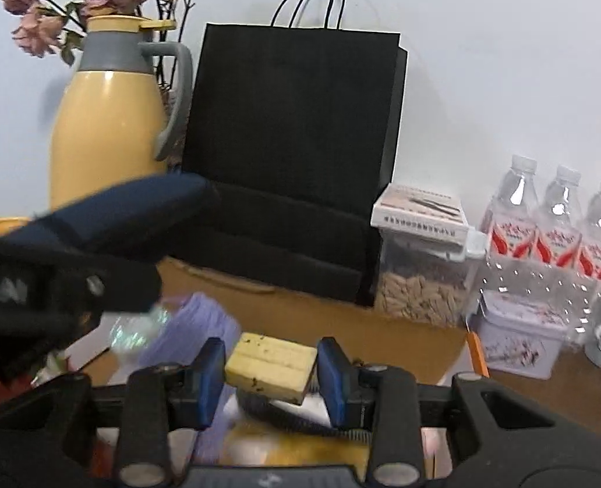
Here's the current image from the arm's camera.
depth at the yellow sponge block at 270,364	120 mm
sensor-to-pixel 520,319 distance	421 mm
viewer distance to pixel 408,83	530 mm
farther item, pixel 591,105 vs pixel 168,351	Pixel 591,105
distance camera to pixel 43,404	72 mm
closer to viewer pixel 478,483 vs pixel 472,299	Pixel 478,483
